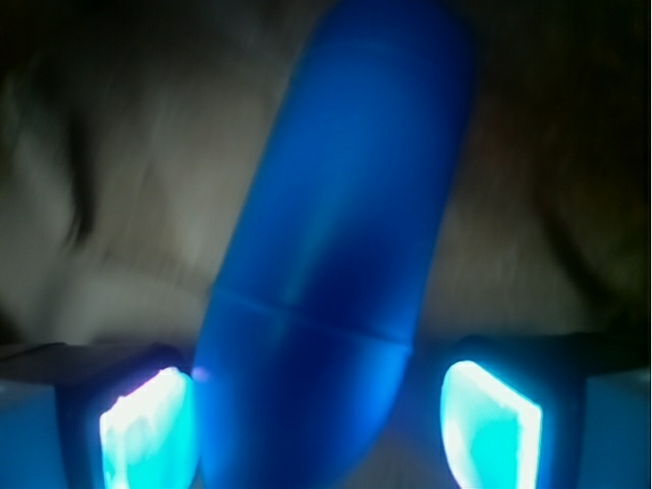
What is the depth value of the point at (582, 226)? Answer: 7.1 cm.
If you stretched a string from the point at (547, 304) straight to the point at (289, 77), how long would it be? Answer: 7.9 cm.
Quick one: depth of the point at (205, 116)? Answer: 7.4 cm.
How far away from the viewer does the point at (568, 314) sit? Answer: 7.4 cm.
